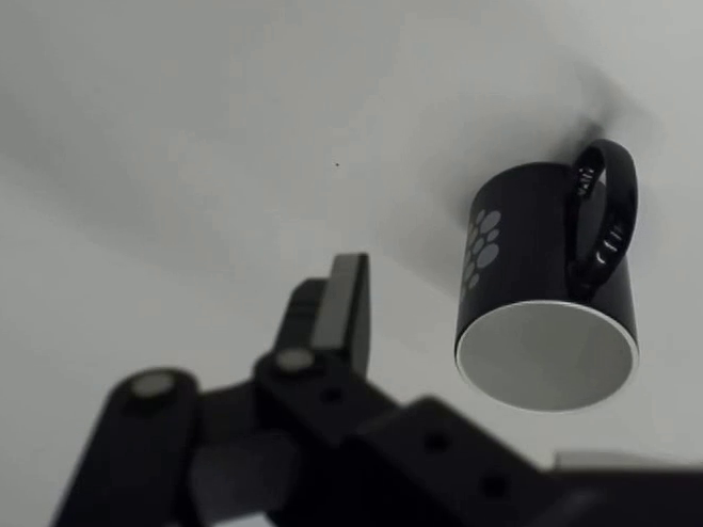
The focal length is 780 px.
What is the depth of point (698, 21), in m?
0.358
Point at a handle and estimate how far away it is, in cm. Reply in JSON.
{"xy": [602, 260], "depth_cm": 33.4}
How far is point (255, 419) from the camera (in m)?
0.111
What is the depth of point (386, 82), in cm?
39.5
